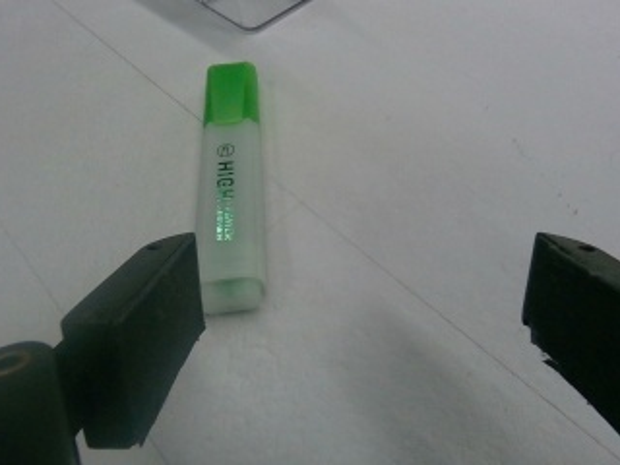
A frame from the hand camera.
Q: Calculate the distance from the surface at <126, 165> to the surface at <386, 41>. Measure in centimetres. Format: JSON
A: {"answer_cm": 14.7}
Q: Ranking the surface at <123, 117> and the surface at <252, 210> by distance from the camera, which comes out farther? Format: JSON
A: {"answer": "surface at <123, 117>"}
Q: What's the depth of the surface at <2, 159> in this frame (centimetres)? Format: JSON
A: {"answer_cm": 19.6}
Q: I'd like to know the distance between the surface at <274, 51> and the surface at <2, 159>. Measure in centimetres. Format: JSON
A: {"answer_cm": 14.0}
Q: What's the difference between how far the surface at <274, 51> is and how far the surface at <316, 179> is from the camera (centimetres)? Format: JSON
A: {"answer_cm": 4.6}
Q: Range to the surface at <126, 165> (centimetres)? Format: JSON
A: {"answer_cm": 18.9}
Q: So is the surface at <386, 41> further from the camera than 11 cm, would you say? Format: JSON
A: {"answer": true}
